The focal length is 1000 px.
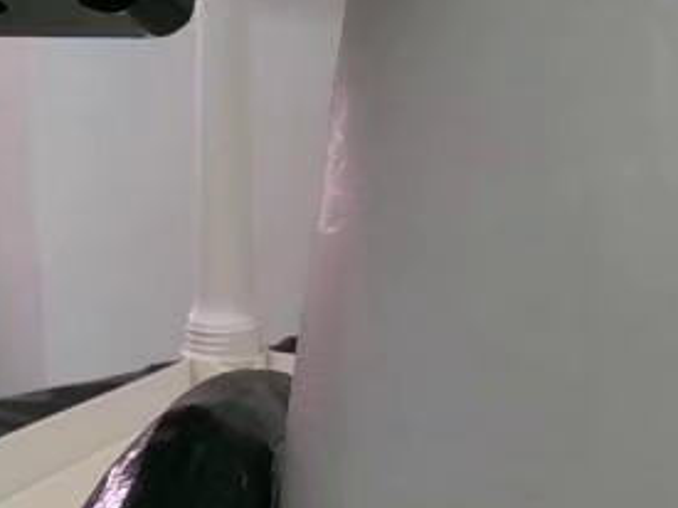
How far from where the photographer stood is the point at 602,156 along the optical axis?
62 mm

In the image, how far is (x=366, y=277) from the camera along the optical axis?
67 mm

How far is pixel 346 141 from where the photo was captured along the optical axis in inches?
2.84

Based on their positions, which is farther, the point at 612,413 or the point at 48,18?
the point at 48,18

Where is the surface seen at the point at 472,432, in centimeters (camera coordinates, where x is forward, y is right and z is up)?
(6.2, 0.8, -1.1)

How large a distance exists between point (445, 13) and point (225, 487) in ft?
0.118

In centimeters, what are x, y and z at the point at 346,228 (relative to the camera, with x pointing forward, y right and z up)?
(7.0, 0.1, 0.2)

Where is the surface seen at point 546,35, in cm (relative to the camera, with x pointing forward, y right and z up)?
(6.4, 1.3, 1.4)

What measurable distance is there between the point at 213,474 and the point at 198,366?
1.816 feet

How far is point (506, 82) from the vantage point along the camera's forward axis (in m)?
0.064

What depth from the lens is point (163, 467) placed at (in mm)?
71

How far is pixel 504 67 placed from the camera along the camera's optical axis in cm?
6.4

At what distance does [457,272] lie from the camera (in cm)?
6.4

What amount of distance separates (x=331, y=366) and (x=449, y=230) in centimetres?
1.3

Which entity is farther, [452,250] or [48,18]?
[48,18]

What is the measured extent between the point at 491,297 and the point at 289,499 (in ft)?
0.069

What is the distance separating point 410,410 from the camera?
6.4 cm

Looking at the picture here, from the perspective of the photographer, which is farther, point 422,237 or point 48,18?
point 48,18

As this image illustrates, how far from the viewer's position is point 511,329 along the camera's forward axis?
62 mm

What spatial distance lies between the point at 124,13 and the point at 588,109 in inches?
2.34

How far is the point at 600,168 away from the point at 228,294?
569 mm
